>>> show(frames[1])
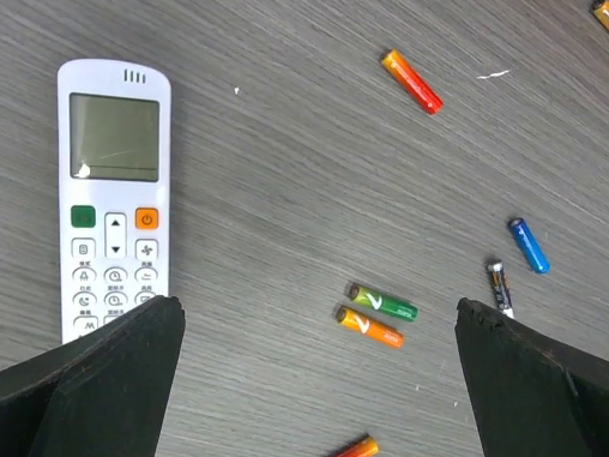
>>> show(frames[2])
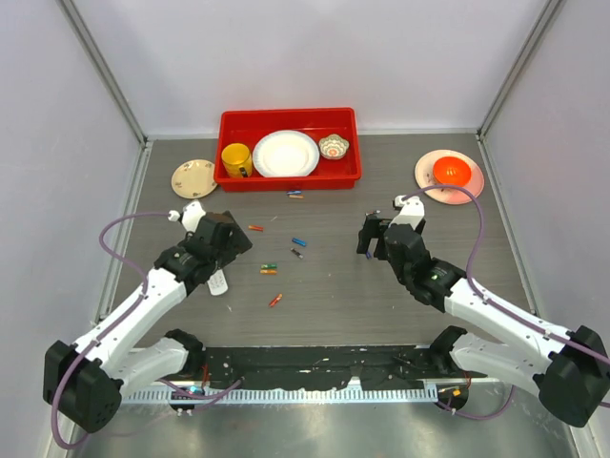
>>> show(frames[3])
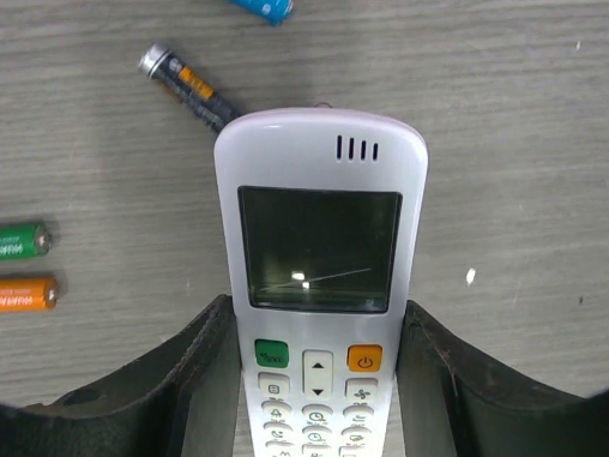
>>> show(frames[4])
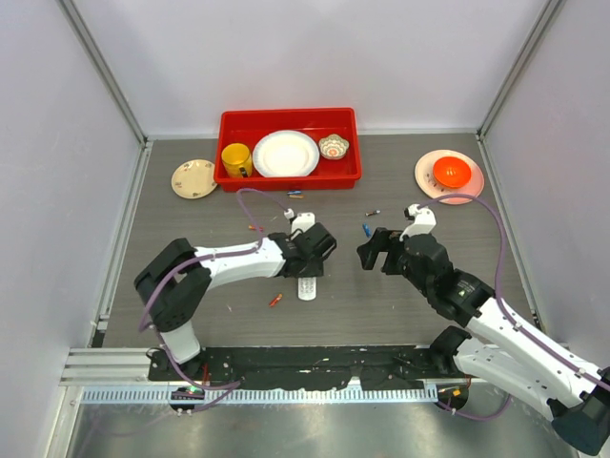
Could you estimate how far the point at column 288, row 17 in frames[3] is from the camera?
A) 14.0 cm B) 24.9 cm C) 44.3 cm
A) 14.0 cm
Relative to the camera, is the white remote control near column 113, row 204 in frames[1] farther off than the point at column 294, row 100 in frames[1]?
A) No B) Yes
A) No
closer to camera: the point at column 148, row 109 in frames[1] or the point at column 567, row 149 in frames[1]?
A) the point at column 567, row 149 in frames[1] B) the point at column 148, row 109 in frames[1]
B) the point at column 148, row 109 in frames[1]
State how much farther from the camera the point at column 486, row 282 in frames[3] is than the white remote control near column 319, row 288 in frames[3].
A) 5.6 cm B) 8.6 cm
A) 5.6 cm
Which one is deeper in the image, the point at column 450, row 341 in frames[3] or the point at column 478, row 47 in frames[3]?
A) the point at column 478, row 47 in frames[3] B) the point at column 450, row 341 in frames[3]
A) the point at column 478, row 47 in frames[3]
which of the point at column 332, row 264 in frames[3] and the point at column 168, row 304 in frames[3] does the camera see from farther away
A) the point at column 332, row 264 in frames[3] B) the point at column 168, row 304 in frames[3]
B) the point at column 168, row 304 in frames[3]
